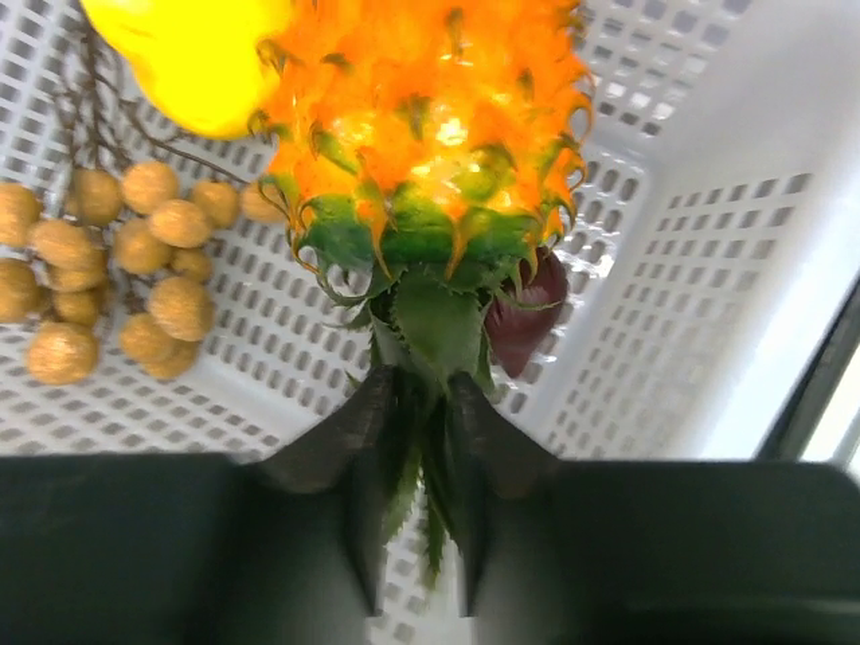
> If someone behind the camera can't find the brown balls, should I say check to the right or left of the orange fruit located at column 430, row 108?
left
> If someone who confuses left with right were asked to point at the object on the left here, which would they point at, the brown balls or the orange fruit located at column 430, row 108?
the orange fruit
> If a background remover erased everything farther away than the nearer of the brown balls and the orange fruit located at column 430, row 108, would the brown balls survive?
no
> Does reaching the orange fruit located at column 430, row 108 with the camera take a longer move than reaching the brown balls?
no
